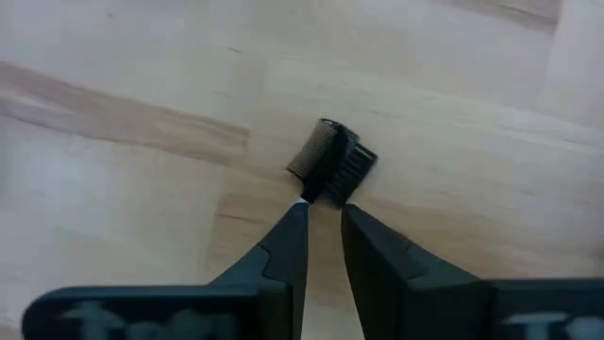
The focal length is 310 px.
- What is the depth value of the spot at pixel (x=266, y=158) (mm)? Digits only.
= 108
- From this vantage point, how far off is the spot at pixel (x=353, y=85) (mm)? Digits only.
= 106
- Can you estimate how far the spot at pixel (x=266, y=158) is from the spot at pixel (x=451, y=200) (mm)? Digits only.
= 65
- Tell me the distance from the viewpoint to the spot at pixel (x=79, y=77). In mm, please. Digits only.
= 113
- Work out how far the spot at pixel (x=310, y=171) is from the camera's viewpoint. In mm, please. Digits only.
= 106
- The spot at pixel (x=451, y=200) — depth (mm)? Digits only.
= 104
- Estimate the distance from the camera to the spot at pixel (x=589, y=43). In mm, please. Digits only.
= 100
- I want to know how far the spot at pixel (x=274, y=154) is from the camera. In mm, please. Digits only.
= 108
